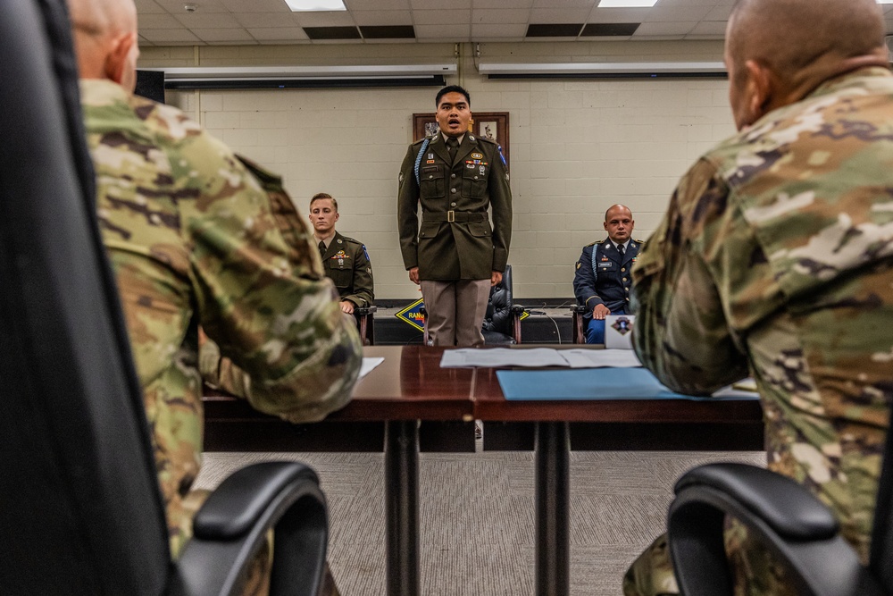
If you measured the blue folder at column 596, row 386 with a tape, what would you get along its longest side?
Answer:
0.44m
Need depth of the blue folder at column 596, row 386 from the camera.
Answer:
1.27m
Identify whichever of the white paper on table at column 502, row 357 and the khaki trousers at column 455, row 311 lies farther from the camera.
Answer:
the khaki trousers
